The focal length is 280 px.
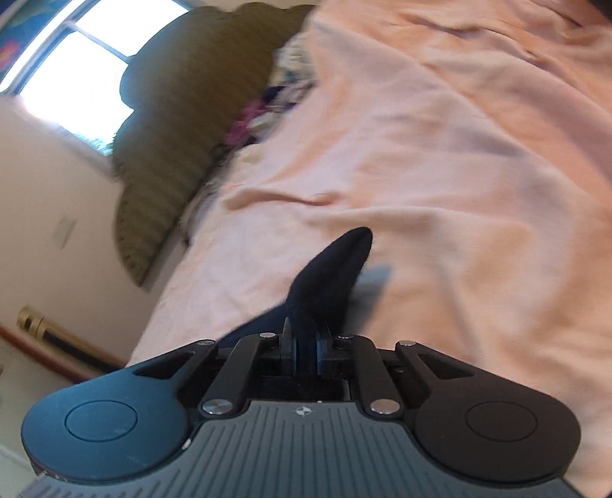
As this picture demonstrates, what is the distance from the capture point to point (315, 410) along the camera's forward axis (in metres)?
0.06

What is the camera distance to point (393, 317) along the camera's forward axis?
136 mm

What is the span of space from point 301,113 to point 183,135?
3.432ft

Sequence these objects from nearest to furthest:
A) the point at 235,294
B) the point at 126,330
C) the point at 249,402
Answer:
1. the point at 249,402
2. the point at 235,294
3. the point at 126,330

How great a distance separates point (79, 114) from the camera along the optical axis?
100.3 centimetres

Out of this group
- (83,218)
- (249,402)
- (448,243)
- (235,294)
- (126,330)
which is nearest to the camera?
(249,402)

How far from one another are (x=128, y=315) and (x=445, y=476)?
160.6 cm

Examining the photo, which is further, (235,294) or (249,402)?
(235,294)

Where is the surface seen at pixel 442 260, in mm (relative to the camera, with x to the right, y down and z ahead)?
(63, 1, 119)

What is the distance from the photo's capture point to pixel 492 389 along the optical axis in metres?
0.06

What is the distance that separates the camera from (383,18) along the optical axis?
0.28 m

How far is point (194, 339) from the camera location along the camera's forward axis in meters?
0.35

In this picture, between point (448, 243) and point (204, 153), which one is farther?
point (204, 153)

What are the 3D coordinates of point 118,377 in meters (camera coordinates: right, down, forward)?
(-0.049, 0.032, 0.059)

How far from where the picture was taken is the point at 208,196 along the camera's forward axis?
3.359 feet

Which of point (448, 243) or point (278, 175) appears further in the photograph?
point (278, 175)

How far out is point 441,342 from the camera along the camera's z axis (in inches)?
4.06

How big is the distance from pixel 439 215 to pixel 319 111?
33.0cm

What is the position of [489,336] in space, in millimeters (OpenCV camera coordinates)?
(67, 28, 83)

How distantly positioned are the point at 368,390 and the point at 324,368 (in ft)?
0.07

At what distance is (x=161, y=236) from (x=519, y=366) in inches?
57.60

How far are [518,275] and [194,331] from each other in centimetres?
37.1

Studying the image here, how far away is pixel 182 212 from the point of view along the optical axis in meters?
1.32
